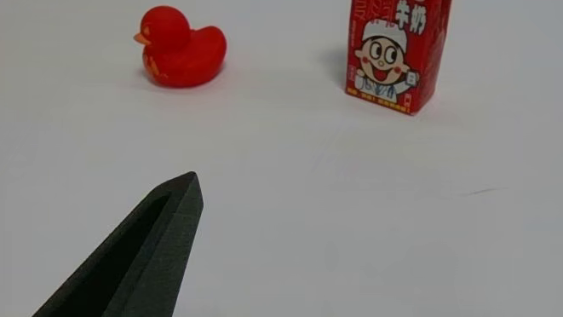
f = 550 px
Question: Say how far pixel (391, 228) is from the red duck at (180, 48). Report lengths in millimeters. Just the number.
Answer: 173

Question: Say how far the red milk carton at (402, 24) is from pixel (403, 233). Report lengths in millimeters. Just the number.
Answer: 122

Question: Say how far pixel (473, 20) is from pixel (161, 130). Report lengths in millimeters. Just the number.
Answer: 273

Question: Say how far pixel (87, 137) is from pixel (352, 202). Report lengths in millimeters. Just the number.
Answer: 151

